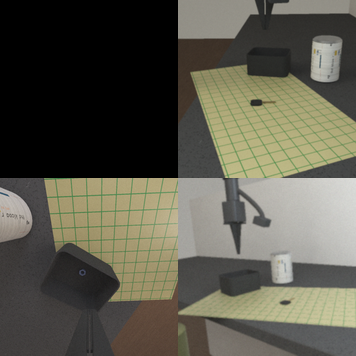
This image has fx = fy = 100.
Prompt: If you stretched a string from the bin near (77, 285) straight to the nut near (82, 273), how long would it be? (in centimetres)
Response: 3.3

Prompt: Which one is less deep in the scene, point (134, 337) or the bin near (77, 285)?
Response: bin near (77, 285)

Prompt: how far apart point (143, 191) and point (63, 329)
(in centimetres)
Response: 36.6

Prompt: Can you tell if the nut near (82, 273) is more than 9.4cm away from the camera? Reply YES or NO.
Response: YES.

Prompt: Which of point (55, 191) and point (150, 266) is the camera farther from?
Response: point (150, 266)

